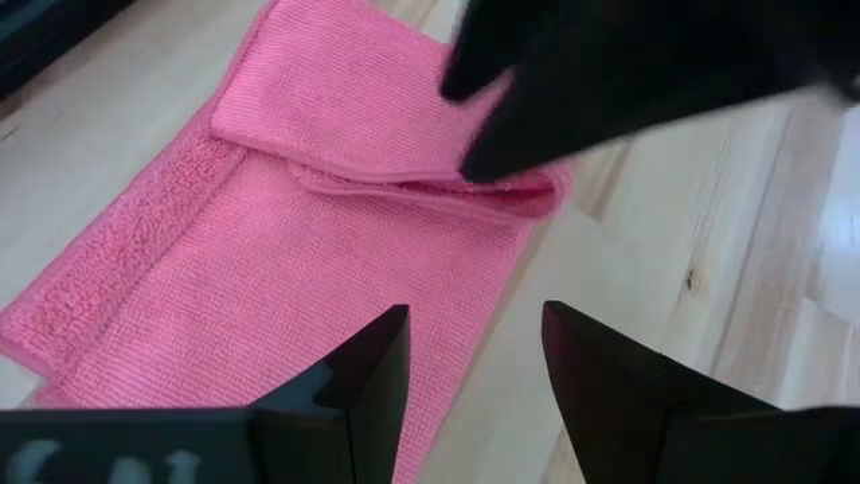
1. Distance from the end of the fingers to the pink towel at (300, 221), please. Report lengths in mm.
Approx. 107 mm.
